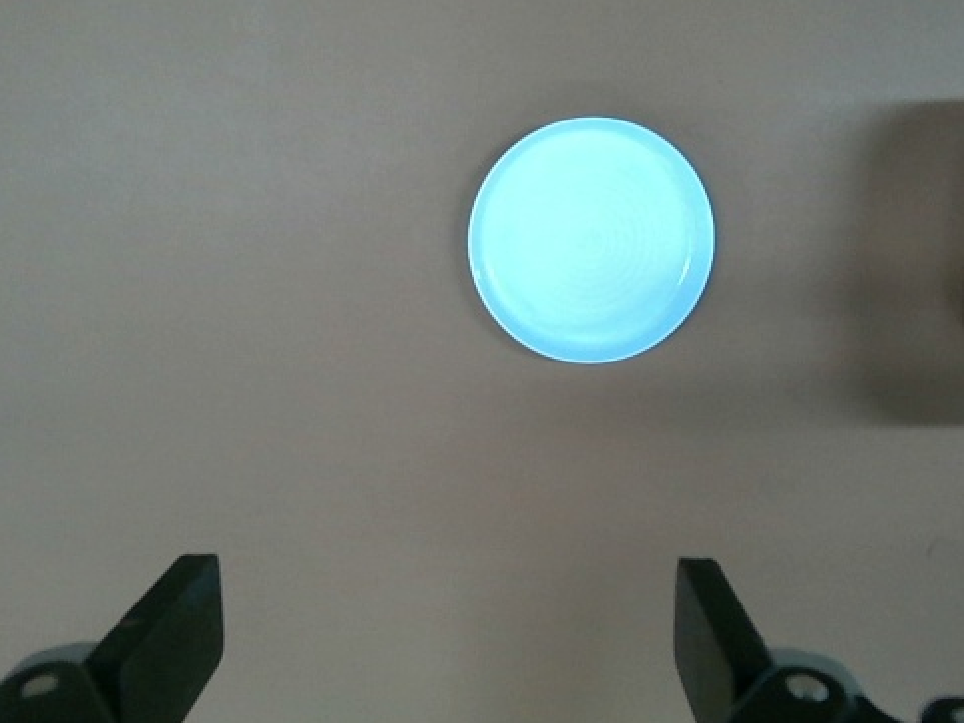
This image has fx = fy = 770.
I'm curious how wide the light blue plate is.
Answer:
About 18.6 cm.
